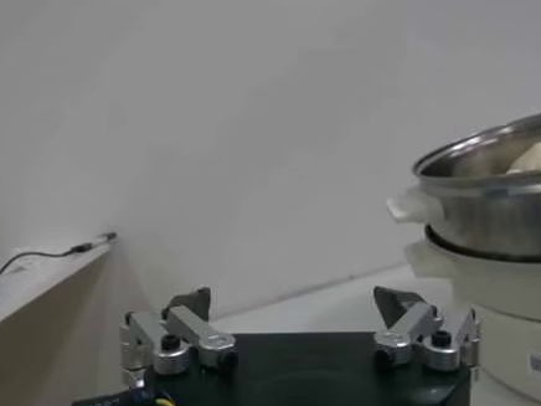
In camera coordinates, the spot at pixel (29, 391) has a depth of 83 cm.
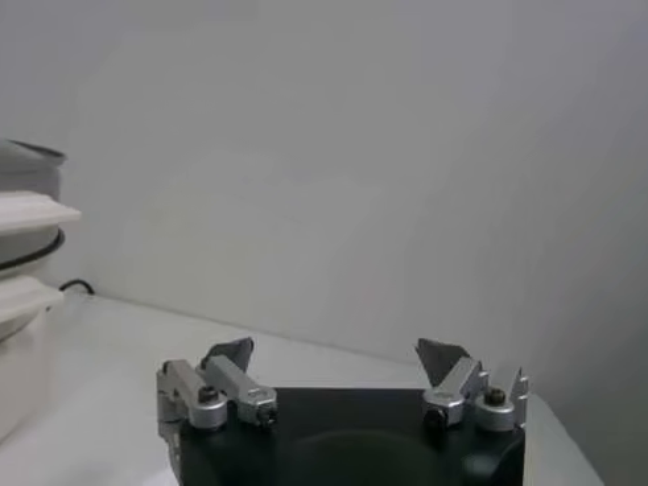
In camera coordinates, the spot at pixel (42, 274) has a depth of 33 cm.
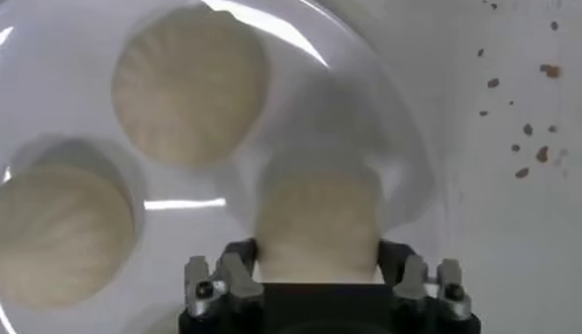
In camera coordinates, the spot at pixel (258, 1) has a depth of 22 cm.
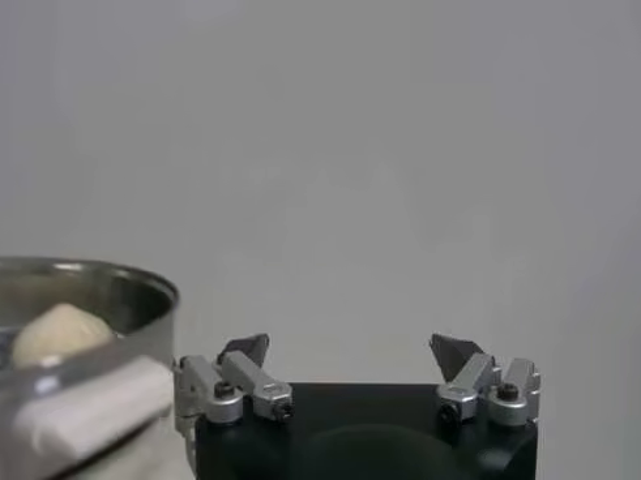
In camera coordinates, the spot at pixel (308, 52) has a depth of 56 cm.
